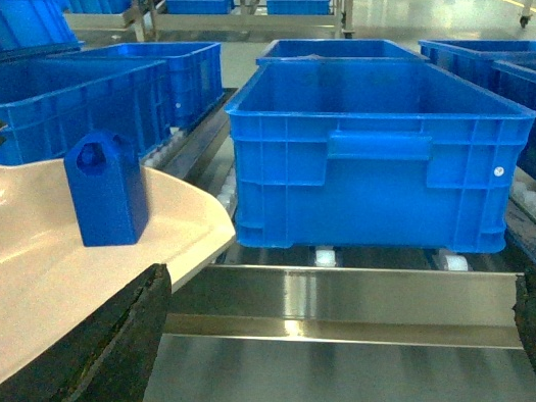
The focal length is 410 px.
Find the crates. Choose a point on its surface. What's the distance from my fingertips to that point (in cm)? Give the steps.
Where the fingertips would meet: pixel (325, 258), depth ≈ 10.1 cm
Crates: pixel (377, 152), depth ≈ 40.6 cm
Ahead = object depth - fingertip depth = 40.6 - 10.1 = 30.5 cm
Right of the fingertips ≈ 7.9 cm
Down from the fingertips ≈ -3.7 cm
Total distance = √(ahead² + right² + down²) = √(30.5² + 7.9² + (-3.7)²) = 31.7 cm
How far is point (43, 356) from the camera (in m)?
0.069
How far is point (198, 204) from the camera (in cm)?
34.1
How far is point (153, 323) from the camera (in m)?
0.089
